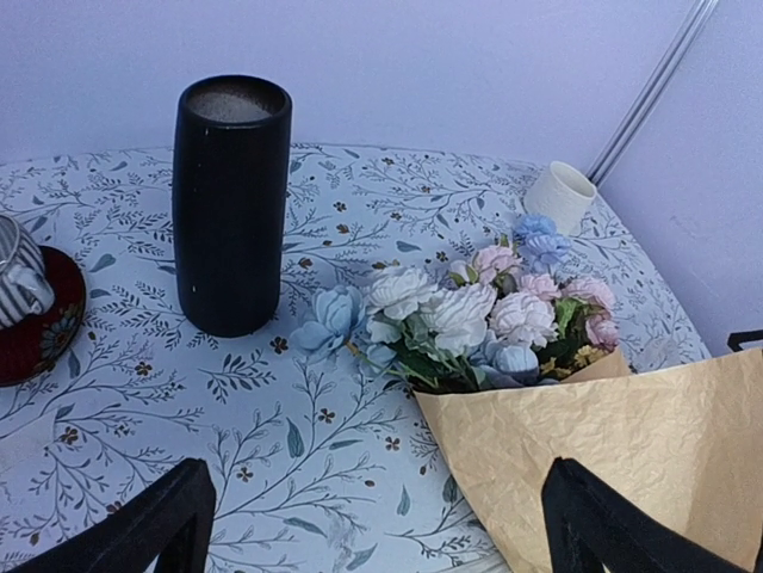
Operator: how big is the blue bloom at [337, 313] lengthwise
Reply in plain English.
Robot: The estimated length of the blue bloom at [337, 313] is 61 mm.
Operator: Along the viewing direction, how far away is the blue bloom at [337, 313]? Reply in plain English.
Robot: From the lens, the blue bloom at [337, 313] is about 285 mm away.
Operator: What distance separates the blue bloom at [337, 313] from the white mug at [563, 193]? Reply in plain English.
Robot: The Euclidean distance from the blue bloom at [337, 313] to the white mug at [563, 193] measures 442 mm.
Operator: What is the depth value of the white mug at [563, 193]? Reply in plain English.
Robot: Relative to the camera, the white mug at [563, 193] sits at a depth of 561 mm.
